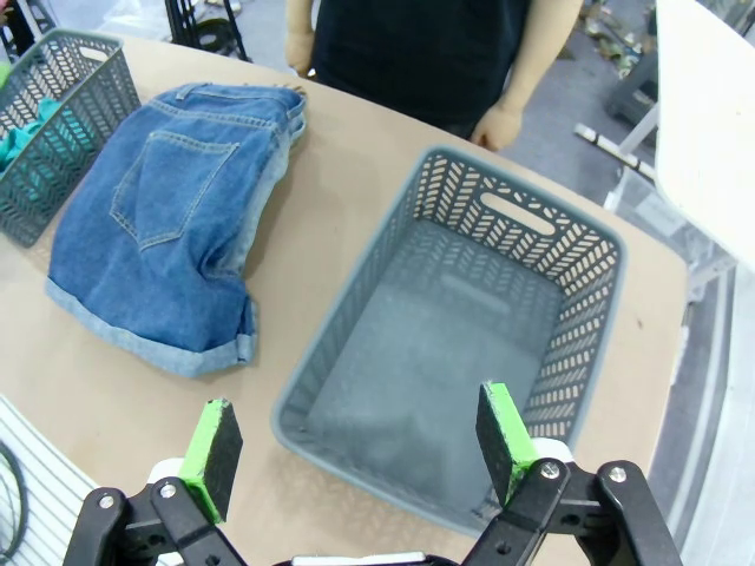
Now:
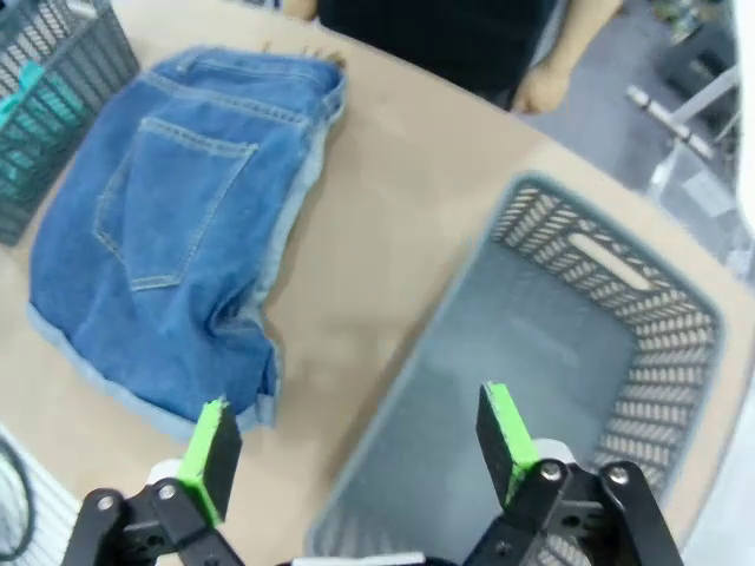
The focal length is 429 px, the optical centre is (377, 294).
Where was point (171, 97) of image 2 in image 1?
[172, 117]
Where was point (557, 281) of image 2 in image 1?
[483, 247]
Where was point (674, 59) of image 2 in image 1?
[619, 94]
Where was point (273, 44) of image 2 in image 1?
[250, 83]
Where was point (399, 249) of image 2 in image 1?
[350, 230]
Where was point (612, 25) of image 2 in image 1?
[560, 68]
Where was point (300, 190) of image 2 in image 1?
[271, 178]
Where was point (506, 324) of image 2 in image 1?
[443, 282]
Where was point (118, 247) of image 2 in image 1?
[130, 223]
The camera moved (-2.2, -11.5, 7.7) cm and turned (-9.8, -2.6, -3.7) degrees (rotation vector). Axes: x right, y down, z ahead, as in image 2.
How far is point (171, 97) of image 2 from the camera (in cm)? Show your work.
In image 1: (172, 117)
Lens distortion: too large to triangulate
Depth ~ 31.8 cm
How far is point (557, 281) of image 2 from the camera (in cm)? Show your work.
In image 1: (483, 247)
Lens distortion: too large to triangulate
Depth ~ 39.0 cm
